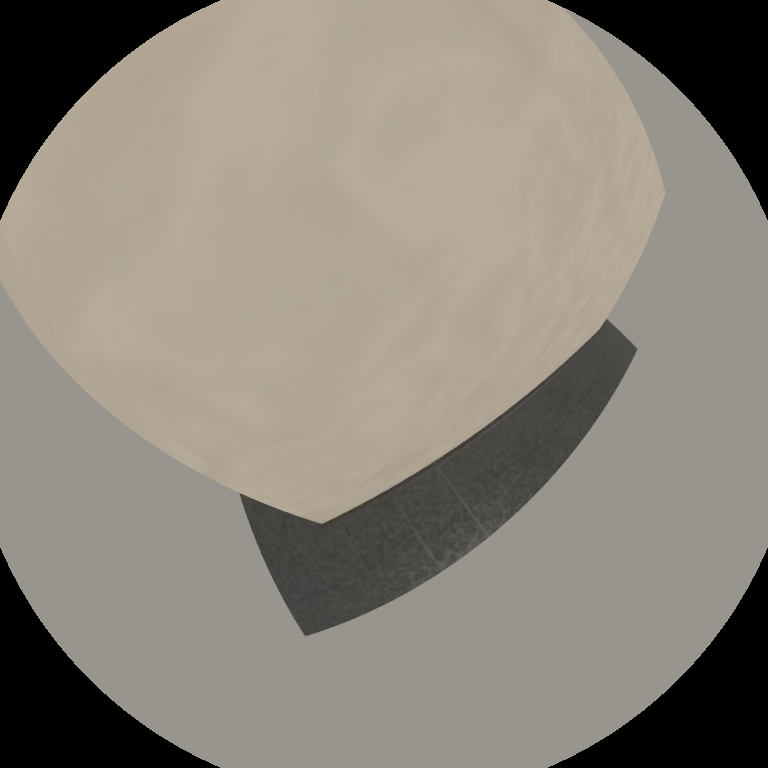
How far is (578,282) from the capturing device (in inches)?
39.96

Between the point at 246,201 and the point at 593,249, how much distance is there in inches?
57.75

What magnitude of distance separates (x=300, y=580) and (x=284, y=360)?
6.158ft

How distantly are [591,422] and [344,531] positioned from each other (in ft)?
9.060

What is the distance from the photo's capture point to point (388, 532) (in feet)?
5.515

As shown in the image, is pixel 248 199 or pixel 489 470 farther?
pixel 489 470

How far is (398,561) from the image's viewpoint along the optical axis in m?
1.543

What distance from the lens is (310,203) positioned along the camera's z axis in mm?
271

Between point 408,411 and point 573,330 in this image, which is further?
point 573,330

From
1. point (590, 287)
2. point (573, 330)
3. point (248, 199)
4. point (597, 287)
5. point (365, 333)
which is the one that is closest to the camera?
point (248, 199)

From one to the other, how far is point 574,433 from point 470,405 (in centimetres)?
171.4

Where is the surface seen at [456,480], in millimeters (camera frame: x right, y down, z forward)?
(596, 794, 1908)

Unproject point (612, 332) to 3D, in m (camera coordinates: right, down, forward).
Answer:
(4.001, -0.902, 3.051)

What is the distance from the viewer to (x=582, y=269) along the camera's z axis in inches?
36.49

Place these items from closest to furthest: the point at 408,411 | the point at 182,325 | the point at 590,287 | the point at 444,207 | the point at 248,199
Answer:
the point at 248,199, the point at 182,325, the point at 444,207, the point at 408,411, the point at 590,287

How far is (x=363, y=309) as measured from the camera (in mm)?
471

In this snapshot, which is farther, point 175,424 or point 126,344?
point 175,424

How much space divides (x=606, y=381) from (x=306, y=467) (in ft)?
12.009

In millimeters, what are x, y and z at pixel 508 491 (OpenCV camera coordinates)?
(1053, 909, 1815)

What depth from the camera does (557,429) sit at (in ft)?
6.951

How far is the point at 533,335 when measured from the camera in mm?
1145

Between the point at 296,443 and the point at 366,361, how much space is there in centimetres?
32.6

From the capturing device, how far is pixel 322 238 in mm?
322
